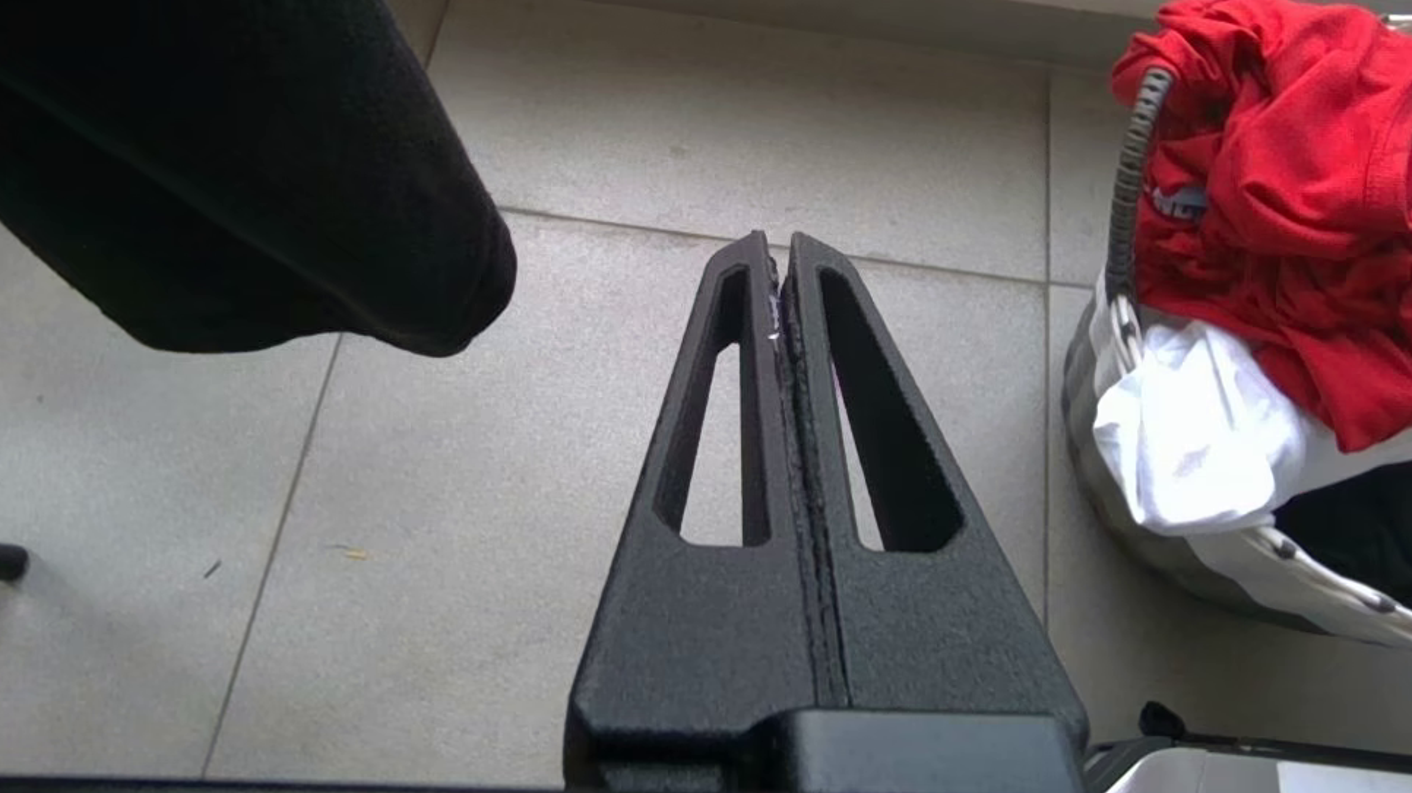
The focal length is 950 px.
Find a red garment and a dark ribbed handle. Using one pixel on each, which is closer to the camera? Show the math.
Red garment: at (1396, 194), depth: about 38.9 cm
Dark ribbed handle: at (1130, 177), depth: about 45.0 cm
Depths: 38.9 < 45.0
Closer: red garment
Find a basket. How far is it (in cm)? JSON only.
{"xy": [1247, 571], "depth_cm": 48.7}
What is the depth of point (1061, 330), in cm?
82.8
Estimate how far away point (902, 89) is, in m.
0.908
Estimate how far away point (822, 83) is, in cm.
90.7
